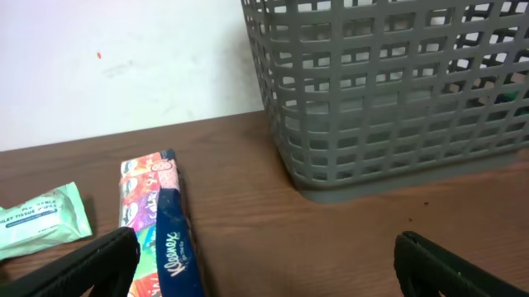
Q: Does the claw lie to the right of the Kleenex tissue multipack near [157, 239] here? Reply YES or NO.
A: YES
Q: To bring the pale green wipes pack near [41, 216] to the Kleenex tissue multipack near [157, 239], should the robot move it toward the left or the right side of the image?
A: Right
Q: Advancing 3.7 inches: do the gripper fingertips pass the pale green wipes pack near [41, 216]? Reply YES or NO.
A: NO
